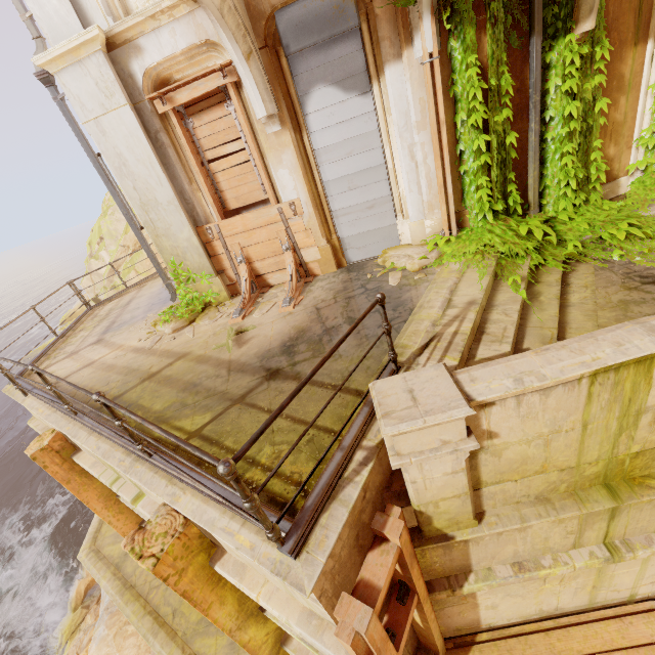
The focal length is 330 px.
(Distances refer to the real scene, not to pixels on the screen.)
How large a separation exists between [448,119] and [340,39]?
2.07 m

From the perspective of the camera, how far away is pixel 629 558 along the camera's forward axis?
3152 millimetres

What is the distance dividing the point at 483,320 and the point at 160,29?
257 inches

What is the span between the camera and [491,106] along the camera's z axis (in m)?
5.14

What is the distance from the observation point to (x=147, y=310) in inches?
335

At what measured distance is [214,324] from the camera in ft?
21.0

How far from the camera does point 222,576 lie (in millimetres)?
3572

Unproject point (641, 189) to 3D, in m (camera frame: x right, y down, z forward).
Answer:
(6.10, -2.68, 6.37)

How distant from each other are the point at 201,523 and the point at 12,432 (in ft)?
102

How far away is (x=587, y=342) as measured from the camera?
239cm

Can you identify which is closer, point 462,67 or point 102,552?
point 462,67

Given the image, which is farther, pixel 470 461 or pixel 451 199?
pixel 451 199

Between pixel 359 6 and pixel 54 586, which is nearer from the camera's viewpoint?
pixel 359 6

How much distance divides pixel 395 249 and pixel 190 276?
4.36 meters

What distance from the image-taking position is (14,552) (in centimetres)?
1462

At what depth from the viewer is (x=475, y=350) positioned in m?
3.83

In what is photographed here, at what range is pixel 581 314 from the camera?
14.3ft

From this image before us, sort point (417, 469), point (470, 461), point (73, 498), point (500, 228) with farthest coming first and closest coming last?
point (73, 498)
point (500, 228)
point (470, 461)
point (417, 469)

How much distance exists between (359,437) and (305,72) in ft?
18.7

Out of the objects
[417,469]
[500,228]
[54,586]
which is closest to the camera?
[417,469]

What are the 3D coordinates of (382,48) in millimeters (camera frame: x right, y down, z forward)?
(825, -4201, 4934)

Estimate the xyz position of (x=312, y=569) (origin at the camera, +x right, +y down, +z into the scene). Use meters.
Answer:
(-0.10, 1.64, 2.22)

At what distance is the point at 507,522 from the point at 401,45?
6203mm
